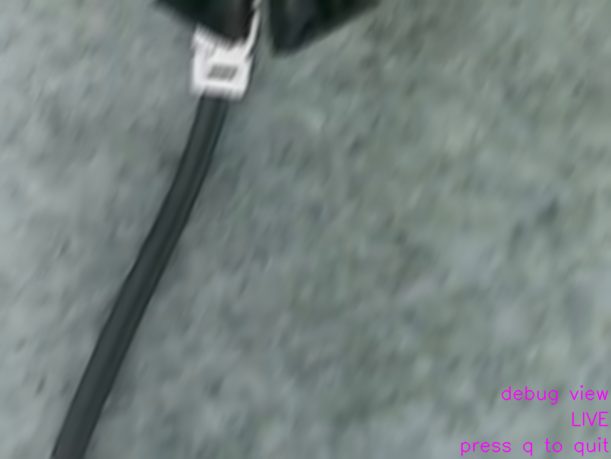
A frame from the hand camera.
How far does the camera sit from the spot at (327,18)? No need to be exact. about 117 mm
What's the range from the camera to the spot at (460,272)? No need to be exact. about 133 mm
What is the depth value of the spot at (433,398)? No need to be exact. about 131 mm
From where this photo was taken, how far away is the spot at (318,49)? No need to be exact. about 134 mm
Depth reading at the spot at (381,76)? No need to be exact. about 134 mm
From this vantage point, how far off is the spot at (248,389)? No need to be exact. about 129 mm
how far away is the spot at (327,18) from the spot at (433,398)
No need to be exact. about 60 mm
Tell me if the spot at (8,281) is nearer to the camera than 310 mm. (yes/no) yes
